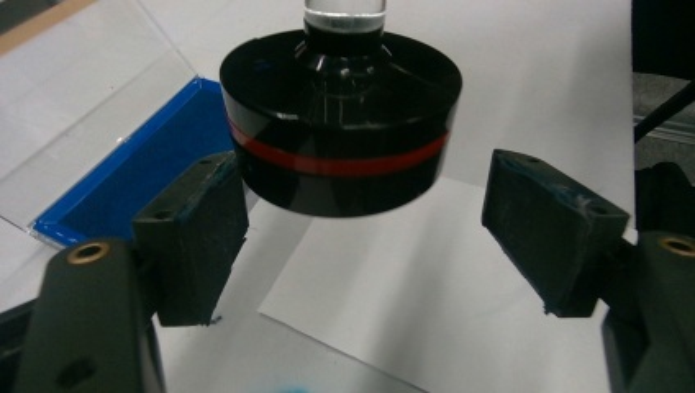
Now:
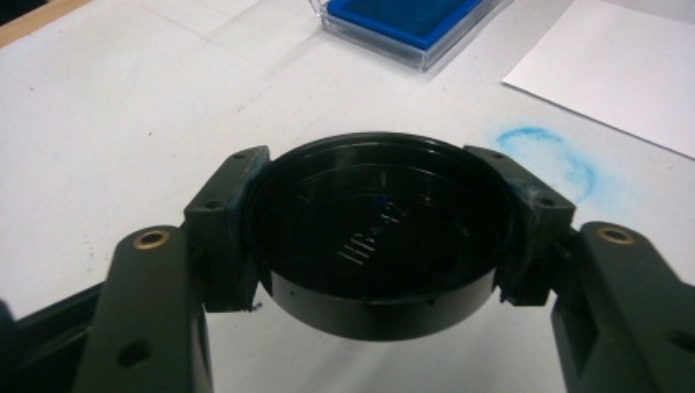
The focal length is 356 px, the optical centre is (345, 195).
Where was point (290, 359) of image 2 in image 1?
out of view
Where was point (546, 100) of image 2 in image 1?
[311, 333]
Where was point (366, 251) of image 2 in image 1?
out of view
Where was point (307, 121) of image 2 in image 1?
out of view
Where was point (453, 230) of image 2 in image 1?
out of view
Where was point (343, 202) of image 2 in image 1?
out of view
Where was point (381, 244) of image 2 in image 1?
out of view
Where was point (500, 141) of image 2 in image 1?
out of view
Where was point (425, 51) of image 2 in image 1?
hidden
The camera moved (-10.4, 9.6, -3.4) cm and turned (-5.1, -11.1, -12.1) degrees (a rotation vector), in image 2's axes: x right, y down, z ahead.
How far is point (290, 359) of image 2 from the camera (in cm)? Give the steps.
Match in image 1: out of view, so can't triangulate
Depth: about 13.3 cm
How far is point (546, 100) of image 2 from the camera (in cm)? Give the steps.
Match in image 1: (311, 333)
Lens distortion: small
Corrected for the turn = (311, 333) rotated by (5.1, 11.1, 12.1) degrees = (356, 294)
Disparity in y = 294 - 100 = 194 px
Pixels from centre = 294 - 195 = 99 px
Depth = (focal length * move down - pixels from centre * move ahead) / disparity = (356 * 9.6 - 99 * (-3.4)) / 194 = (3417.6 - (-336.6)) / 194 = 3754.2 / 194 = 19.4 cm
